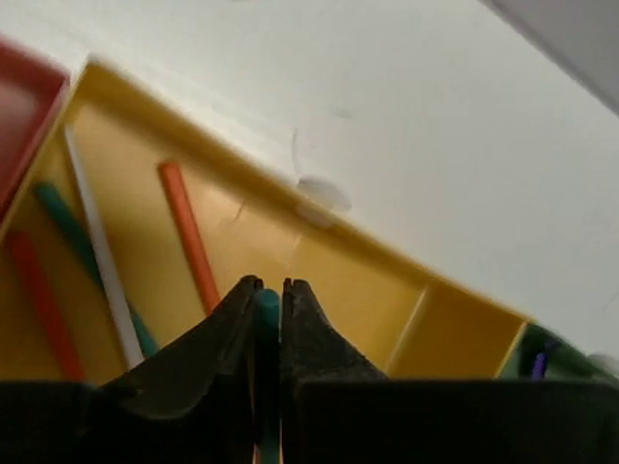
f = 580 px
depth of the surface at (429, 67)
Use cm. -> ~26.4 cm
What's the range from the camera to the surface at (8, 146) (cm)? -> ~19.6 cm
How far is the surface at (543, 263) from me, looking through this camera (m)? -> ~0.310 m
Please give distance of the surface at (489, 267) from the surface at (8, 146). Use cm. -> ~22.6 cm
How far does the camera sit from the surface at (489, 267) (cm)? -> ~29.5 cm
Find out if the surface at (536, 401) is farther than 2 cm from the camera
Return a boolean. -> true
